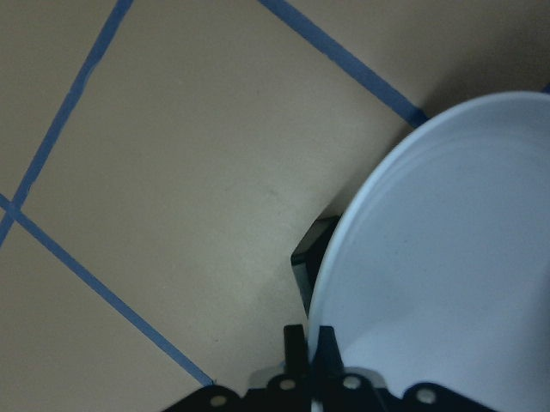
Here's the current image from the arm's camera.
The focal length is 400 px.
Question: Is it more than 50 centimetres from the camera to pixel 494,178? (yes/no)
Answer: no

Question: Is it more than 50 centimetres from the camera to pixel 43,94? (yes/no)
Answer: no

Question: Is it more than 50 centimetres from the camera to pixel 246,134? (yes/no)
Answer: no

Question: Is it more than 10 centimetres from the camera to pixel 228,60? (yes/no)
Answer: yes

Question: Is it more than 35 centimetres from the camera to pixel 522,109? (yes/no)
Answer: no

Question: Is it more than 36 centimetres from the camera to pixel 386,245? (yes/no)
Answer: no

